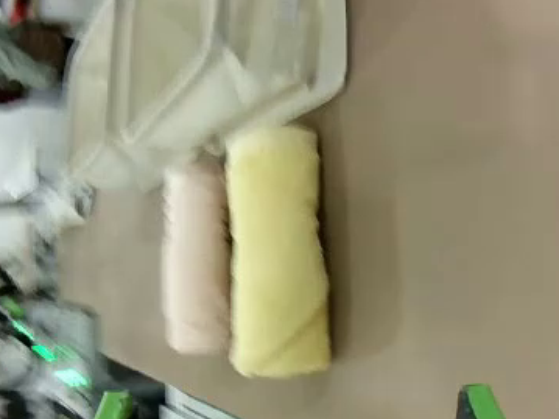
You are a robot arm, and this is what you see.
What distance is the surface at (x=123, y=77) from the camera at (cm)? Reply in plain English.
The camera is separated from the surface at (x=123, y=77) by 66.6 centimetres.
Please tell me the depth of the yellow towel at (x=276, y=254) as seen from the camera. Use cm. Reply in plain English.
The distance from the camera to the yellow towel at (x=276, y=254) is 45.2 centimetres.
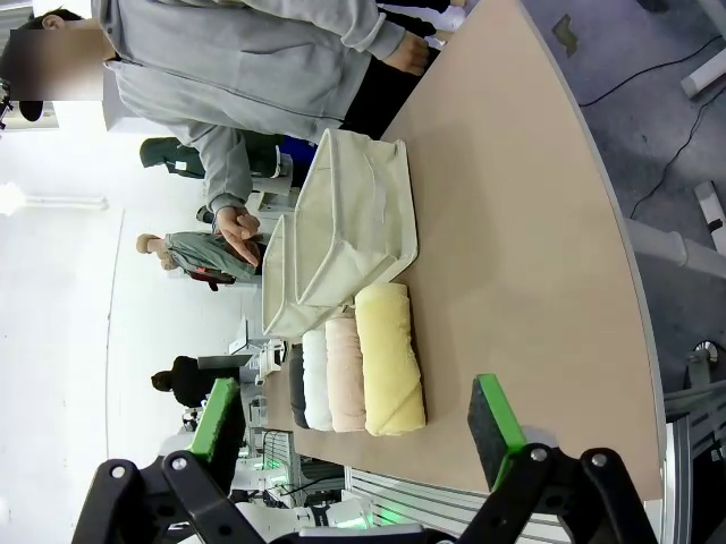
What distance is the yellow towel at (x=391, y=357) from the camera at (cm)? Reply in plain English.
The camera is separated from the yellow towel at (x=391, y=357) by 54.5 centimetres.
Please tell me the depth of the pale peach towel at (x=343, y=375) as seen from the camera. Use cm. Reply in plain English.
The distance from the camera to the pale peach towel at (x=343, y=375) is 69.7 centimetres.
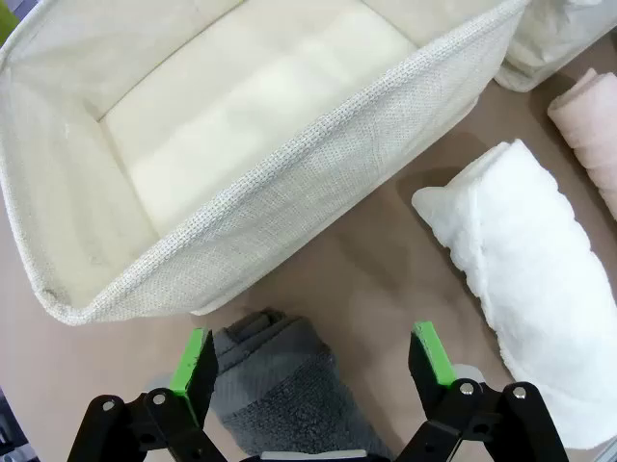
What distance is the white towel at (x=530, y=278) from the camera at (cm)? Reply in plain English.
The camera is separated from the white towel at (x=530, y=278) by 15.7 centimetres.
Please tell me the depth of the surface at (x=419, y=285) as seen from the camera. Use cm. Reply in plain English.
The distance from the camera to the surface at (x=419, y=285) is 23.3 centimetres.
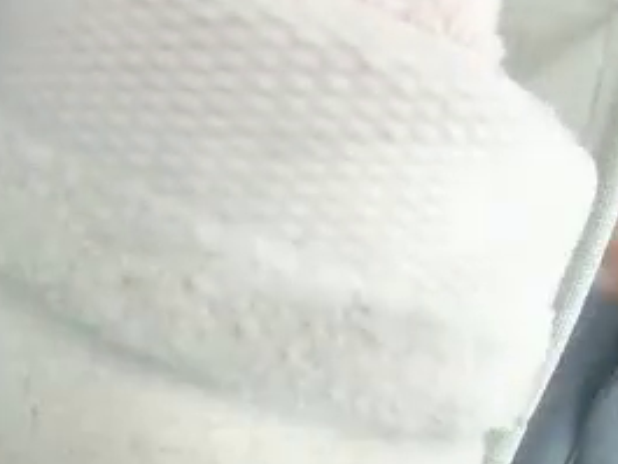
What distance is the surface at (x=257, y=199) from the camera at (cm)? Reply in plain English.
The camera is separated from the surface at (x=257, y=199) by 7.0 centimetres.
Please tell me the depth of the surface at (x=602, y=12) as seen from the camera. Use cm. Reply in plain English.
The distance from the camera to the surface at (x=602, y=12) is 22.1 centimetres.
